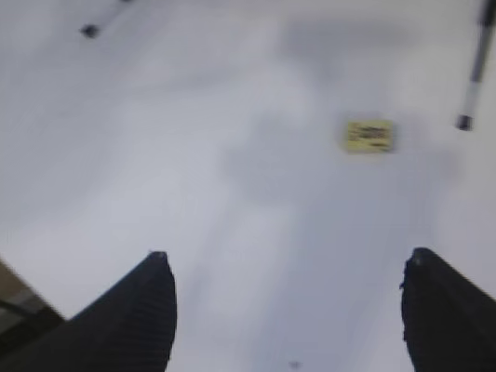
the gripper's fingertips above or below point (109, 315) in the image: above
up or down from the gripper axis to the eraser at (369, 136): down
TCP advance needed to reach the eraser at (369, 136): 20 cm
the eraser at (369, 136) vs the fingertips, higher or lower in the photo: higher
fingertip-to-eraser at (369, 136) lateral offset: right by 6 cm
